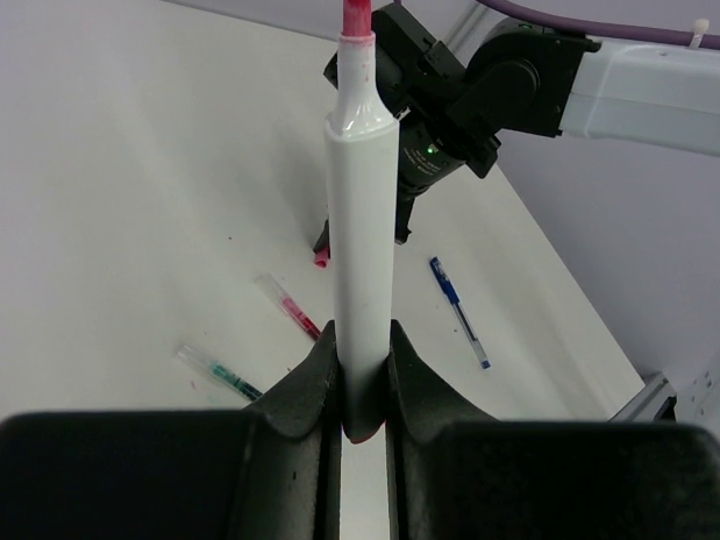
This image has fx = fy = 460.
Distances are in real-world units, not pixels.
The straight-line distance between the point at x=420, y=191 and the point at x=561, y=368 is 38 centimeters.
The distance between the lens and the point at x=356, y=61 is 7 centimeters.
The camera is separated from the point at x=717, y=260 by 66 centimeters.
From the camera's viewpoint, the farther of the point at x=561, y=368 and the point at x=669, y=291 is the point at x=669, y=291.
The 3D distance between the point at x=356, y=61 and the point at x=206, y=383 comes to 32 centimeters.
